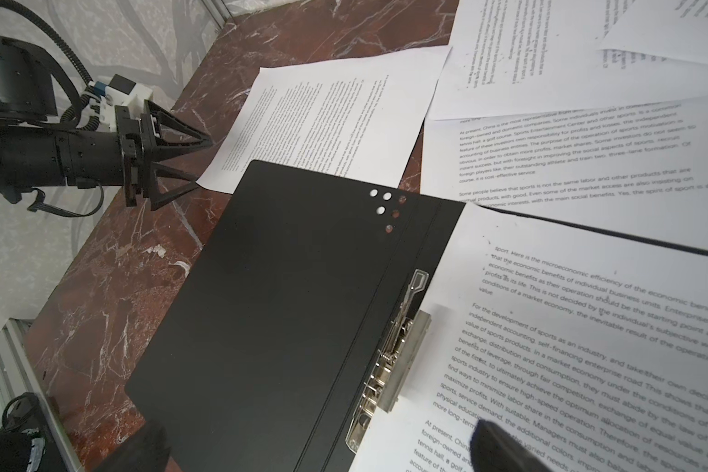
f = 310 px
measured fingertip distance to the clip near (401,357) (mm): 133
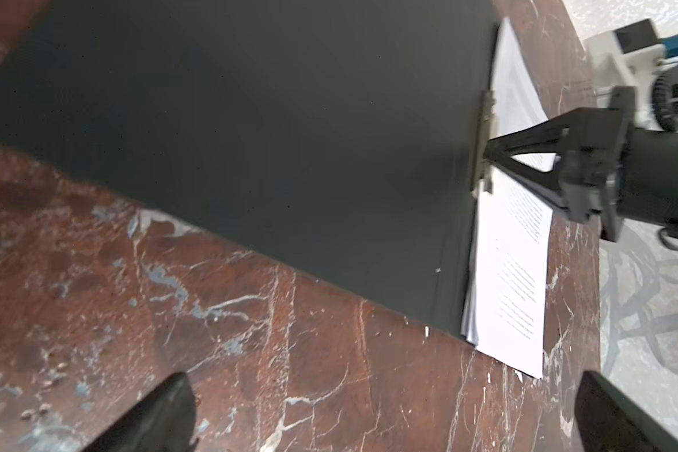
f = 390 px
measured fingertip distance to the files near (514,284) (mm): 348
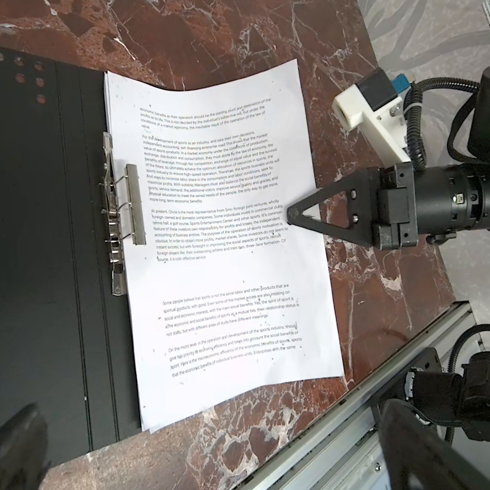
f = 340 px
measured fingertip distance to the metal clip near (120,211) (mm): 228
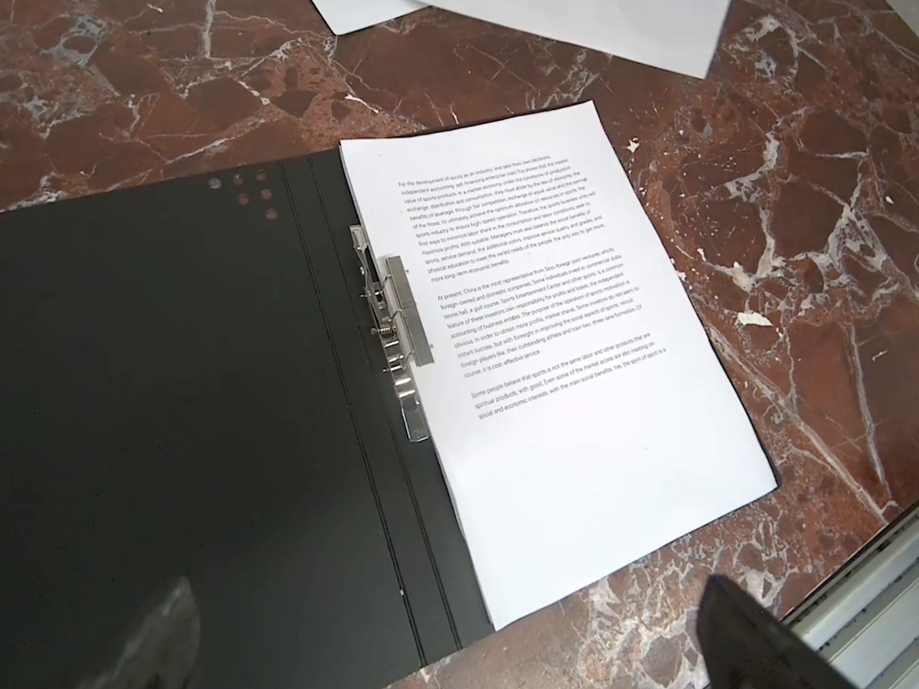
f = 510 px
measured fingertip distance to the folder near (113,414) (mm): 263
